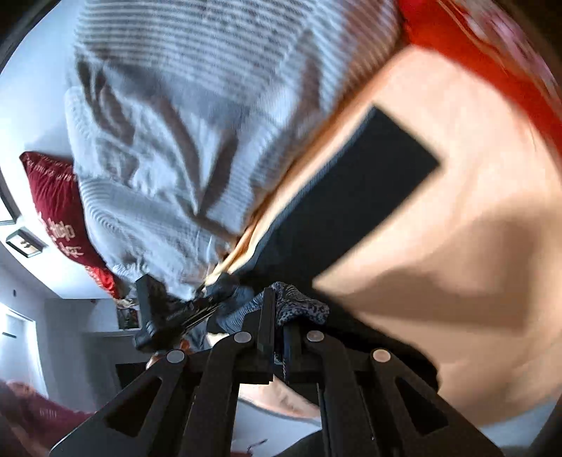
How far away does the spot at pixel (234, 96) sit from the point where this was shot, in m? 0.27
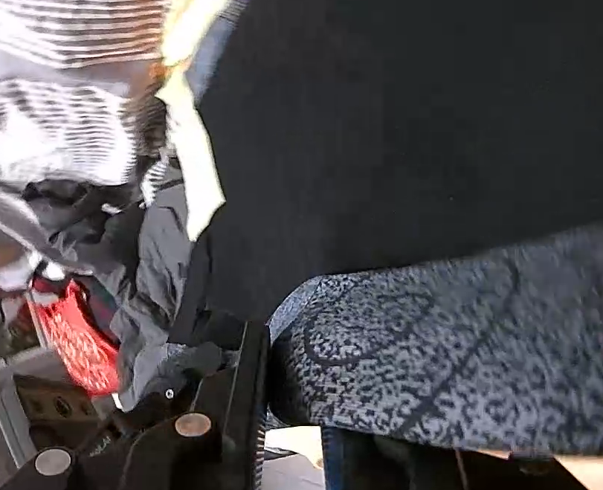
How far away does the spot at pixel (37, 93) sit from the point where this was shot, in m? 0.48
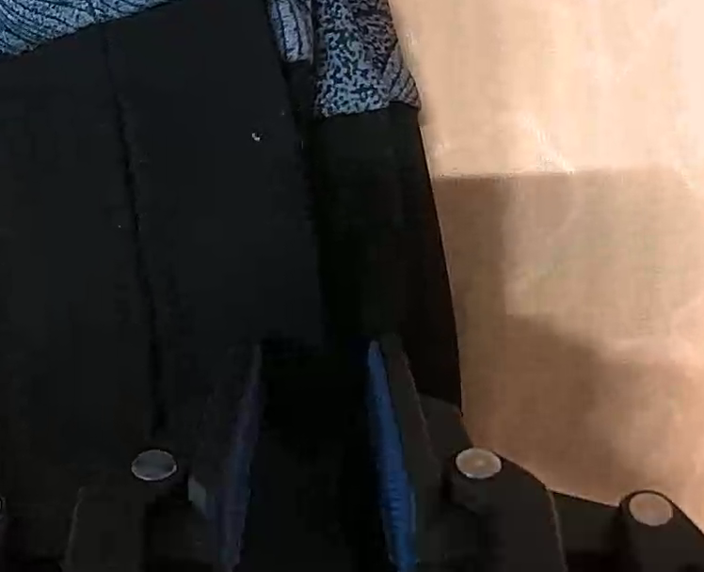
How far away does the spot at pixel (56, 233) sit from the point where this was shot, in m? 0.15
